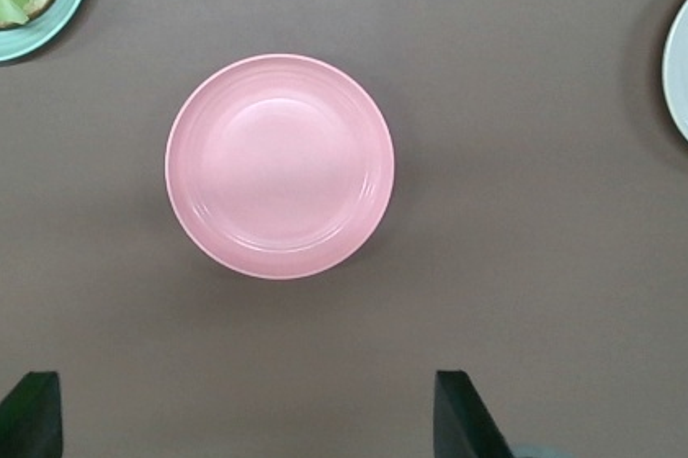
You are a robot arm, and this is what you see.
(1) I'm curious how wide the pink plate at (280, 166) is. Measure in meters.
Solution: 0.198 m
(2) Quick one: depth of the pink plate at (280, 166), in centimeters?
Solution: 56.7 cm
